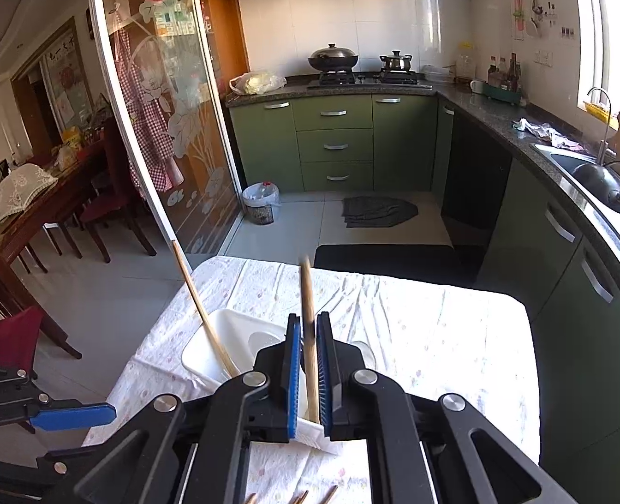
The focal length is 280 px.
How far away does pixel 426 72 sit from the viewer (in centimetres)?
162.8

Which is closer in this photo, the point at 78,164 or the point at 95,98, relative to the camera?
the point at 78,164

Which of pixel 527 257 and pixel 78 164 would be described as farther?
pixel 78 164

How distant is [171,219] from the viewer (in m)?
1.14

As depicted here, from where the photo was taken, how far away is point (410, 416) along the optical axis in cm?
6.1

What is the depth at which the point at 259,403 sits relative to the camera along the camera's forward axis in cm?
7.1

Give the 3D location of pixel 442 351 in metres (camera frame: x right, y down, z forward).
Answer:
(0.176, 0.131, 0.332)

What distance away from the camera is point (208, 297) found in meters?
0.45

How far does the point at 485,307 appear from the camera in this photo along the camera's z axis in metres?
0.37

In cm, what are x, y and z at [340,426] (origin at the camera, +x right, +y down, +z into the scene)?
(0.8, 4.6, 6.5)

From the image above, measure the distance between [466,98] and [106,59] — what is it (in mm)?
1632

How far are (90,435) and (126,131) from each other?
3.061ft

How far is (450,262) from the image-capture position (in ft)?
4.53

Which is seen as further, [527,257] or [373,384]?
[527,257]

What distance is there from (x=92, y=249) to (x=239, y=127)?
1.63 metres

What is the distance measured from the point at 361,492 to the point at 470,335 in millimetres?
251

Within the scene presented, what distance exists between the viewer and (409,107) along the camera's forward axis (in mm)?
1423

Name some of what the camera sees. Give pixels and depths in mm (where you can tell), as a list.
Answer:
- basket (243, 337): 233 mm
- glass sliding door (154, 135)
